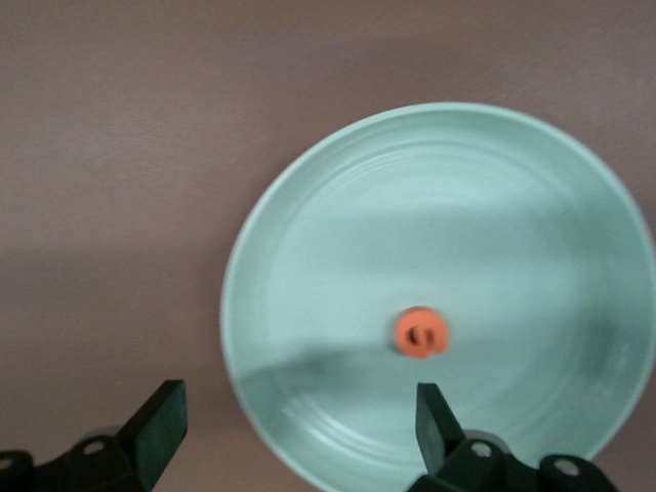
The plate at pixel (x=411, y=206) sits 19.3cm from the camera.
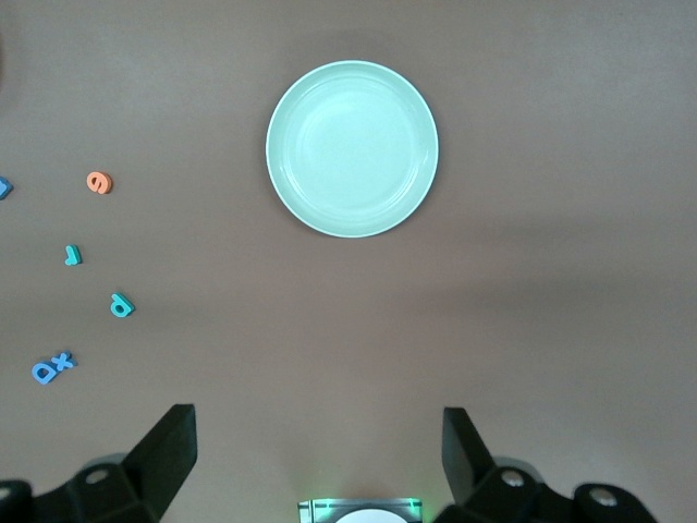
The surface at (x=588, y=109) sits 48.9cm from the camera.
